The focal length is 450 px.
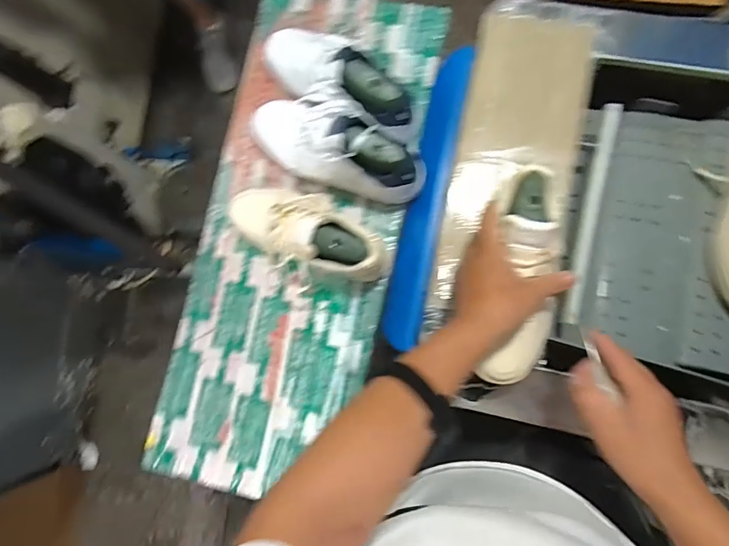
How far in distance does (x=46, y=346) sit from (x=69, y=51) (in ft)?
2.67

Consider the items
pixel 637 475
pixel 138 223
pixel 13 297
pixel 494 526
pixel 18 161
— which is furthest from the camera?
pixel 13 297

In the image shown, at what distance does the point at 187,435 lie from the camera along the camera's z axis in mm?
720

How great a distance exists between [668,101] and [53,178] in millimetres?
973

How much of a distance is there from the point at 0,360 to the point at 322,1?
1210 mm

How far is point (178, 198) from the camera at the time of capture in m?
0.99

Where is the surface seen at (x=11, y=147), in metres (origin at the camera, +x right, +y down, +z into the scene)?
(-0.559, -0.198, 0.708)

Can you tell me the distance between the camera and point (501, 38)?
653 millimetres

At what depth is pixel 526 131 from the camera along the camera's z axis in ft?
2.16

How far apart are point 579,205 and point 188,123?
49.82 inches

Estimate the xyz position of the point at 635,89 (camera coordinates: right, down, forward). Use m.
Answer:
(0.401, -0.273, 0.663)

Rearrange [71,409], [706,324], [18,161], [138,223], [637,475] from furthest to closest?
[71,409], [138,223], [18,161], [706,324], [637,475]

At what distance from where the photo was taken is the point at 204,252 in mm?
745

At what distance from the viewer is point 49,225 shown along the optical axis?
2.533ft

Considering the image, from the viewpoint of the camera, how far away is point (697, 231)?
645 mm

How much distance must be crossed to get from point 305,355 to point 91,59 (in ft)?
3.55

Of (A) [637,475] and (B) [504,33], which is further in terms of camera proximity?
(B) [504,33]

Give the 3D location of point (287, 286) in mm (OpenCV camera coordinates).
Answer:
(-125, 22, 731)

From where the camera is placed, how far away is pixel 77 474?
4.717ft

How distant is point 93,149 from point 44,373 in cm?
80.5

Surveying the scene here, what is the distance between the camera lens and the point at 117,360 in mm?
1483

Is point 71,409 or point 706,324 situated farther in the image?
point 71,409

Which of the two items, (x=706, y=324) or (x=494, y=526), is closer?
(x=494, y=526)
